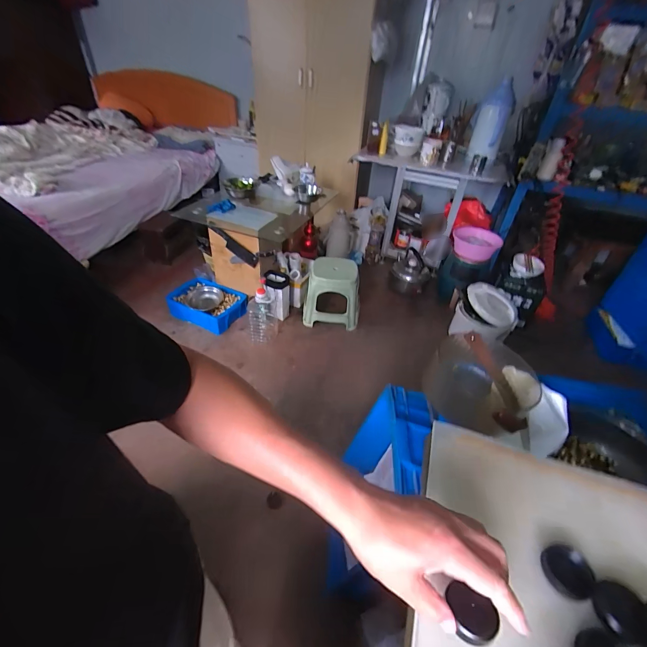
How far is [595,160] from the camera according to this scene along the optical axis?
1690mm

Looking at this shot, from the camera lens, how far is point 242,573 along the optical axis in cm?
94.2

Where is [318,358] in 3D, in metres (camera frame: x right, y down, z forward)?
(-0.024, 0.178, 1.706)

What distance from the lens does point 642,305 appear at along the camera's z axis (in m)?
1.660

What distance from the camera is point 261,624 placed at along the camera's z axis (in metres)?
0.850

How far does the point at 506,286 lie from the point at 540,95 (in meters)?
0.938

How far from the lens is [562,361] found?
5.765 ft

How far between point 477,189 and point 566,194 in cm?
49.6

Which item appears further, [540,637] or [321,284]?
[321,284]

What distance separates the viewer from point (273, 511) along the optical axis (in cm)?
105.1

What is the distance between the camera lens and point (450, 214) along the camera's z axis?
7.165ft

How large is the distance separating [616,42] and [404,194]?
1.481 metres

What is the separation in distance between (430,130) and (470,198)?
0.566 m

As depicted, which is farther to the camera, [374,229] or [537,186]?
[374,229]

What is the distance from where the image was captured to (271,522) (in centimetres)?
103.1

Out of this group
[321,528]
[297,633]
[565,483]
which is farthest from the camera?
[321,528]

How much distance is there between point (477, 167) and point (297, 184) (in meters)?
0.991

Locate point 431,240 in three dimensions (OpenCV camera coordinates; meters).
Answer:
(0.772, -0.591, 2.360)

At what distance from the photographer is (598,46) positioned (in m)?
1.272

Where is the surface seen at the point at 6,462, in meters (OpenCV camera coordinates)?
(-0.256, 0.113, 0.267)

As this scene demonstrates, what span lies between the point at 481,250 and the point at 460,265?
5.30 inches

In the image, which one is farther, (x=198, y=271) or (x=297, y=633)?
(x=198, y=271)

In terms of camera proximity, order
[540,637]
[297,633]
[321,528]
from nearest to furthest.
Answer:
[540,637] → [297,633] → [321,528]
